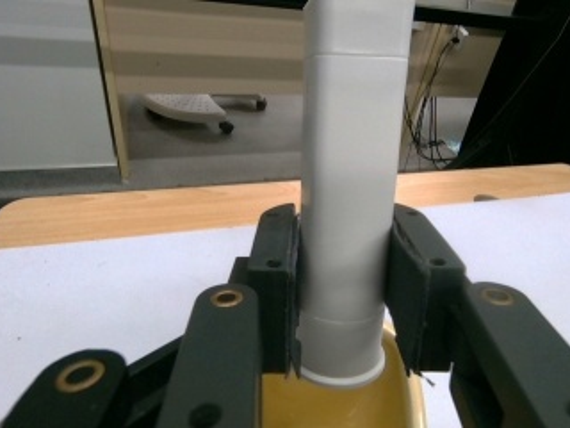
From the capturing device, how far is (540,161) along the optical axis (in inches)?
56.14

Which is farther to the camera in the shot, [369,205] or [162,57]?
[162,57]

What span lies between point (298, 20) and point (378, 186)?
53.00 inches

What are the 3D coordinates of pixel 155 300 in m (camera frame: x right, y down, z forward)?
(-0.095, 0.064, 0.290)

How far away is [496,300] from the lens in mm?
68

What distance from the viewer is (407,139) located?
1.740 meters

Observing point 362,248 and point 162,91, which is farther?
point 162,91

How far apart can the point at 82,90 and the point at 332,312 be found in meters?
1.312

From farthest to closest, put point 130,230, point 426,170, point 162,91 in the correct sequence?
1. point 426,170
2. point 162,91
3. point 130,230

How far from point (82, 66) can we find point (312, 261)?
128.5cm

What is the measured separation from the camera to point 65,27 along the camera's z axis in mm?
1073

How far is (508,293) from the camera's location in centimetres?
6.9

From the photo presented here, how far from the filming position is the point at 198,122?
1707mm

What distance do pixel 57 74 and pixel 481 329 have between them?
1343mm

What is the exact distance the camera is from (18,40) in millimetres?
1061

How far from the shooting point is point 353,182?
85 millimetres

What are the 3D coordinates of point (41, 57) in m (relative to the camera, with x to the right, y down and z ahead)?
(-0.679, -0.436, 1.100)

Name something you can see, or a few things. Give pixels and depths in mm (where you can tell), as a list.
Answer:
- white tube [350, 188]: 85 mm
- yellow cup [341, 403]
